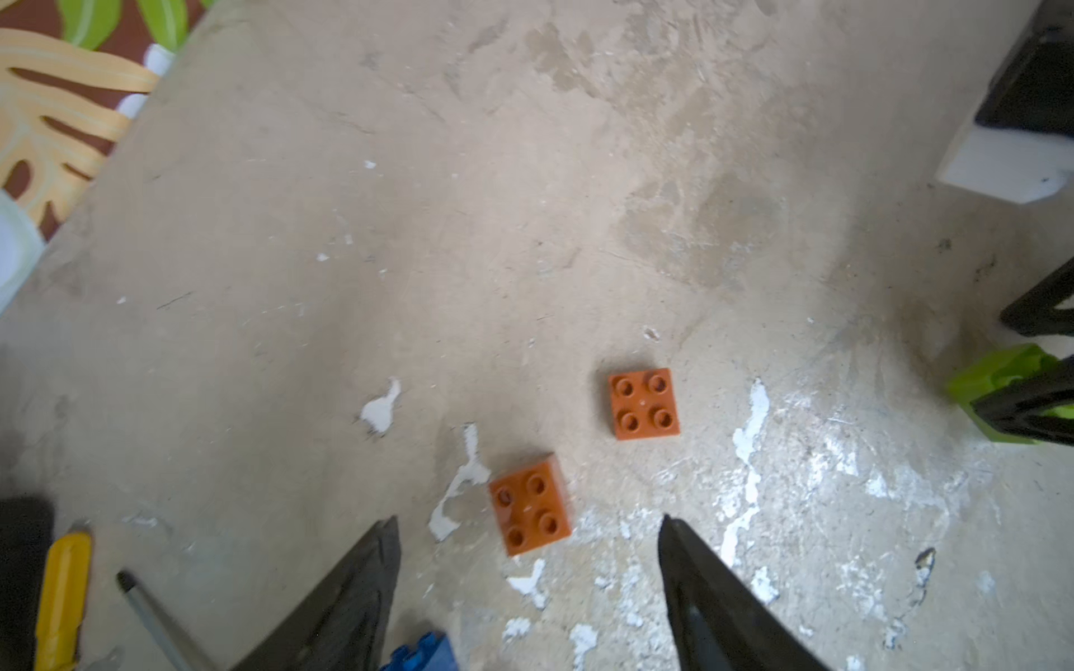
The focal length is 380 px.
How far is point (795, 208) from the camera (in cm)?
22.0
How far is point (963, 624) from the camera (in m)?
0.172
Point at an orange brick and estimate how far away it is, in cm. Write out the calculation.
Location: (530, 505)
Edge pixels: (496, 517), (564, 495)
Apparent size = sqrt((564 - 496)^2 + (517 - 495)^2) = 71 px
Actual size ≈ 3.3 cm
Depth = focal length * actual size / apparent size = 380 * 3.3 / 71 = 17.7 cm
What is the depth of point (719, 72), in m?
0.244
